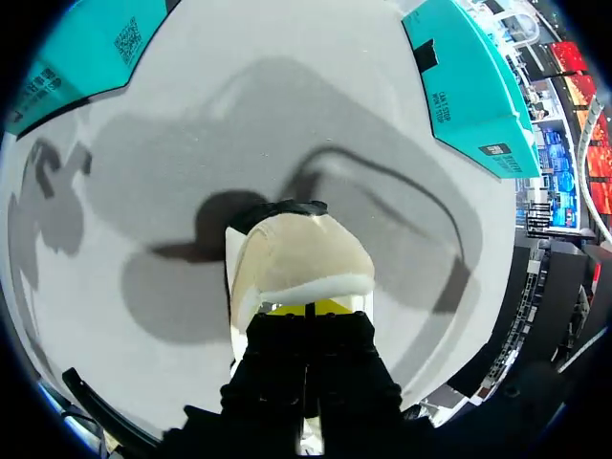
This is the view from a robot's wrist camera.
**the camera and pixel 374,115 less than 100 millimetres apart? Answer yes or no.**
No

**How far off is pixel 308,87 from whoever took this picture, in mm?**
177 millimetres

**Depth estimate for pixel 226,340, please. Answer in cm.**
16.2 centimetres

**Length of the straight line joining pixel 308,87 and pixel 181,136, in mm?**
133 millimetres

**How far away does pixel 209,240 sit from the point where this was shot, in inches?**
6.1 inches

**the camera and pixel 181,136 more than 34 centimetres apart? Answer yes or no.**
No

